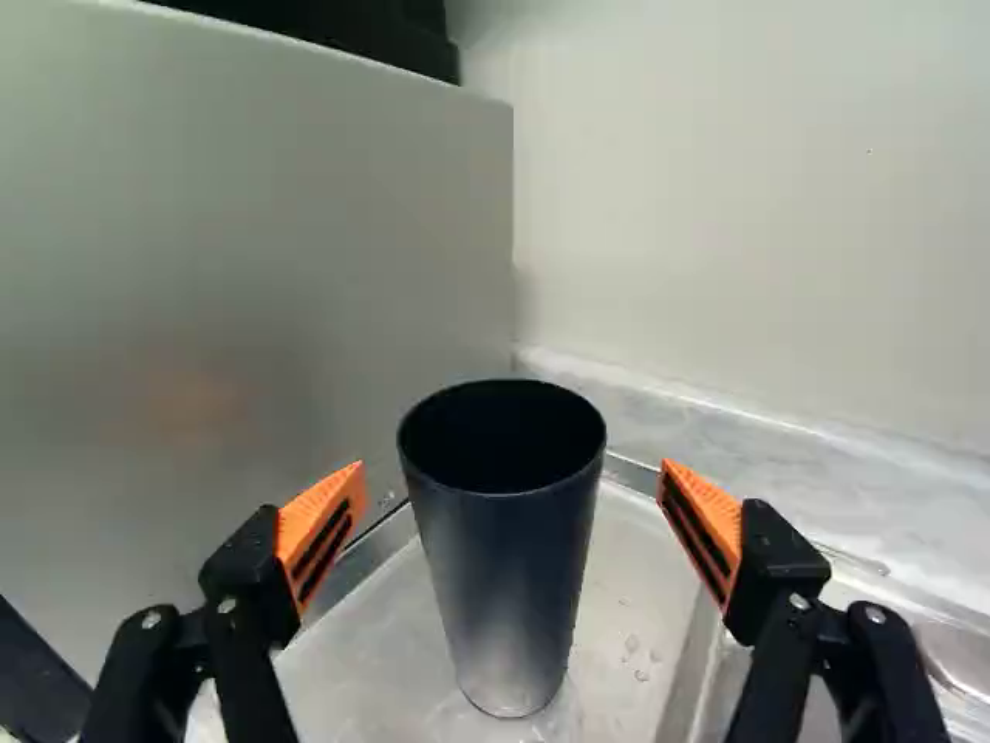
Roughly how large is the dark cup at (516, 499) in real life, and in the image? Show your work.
Real size ≈ 16.9 cm
Edge pixels: (487, 381), (562, 680)
Apparent size = √((562 − 487)² + (680 − 381)²) = 308 px
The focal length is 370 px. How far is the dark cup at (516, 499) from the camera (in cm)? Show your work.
Distance from the camera = focal length × real size / apparent size = 370 × 16.9 / 308 = 20.3 cm
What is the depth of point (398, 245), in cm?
23.2
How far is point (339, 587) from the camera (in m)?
0.264
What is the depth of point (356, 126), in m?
0.192
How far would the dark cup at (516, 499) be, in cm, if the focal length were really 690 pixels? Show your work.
Distance from the camera = focal length × real size / apparent size = 690 × 16.9 / 308 = 37.9 cm
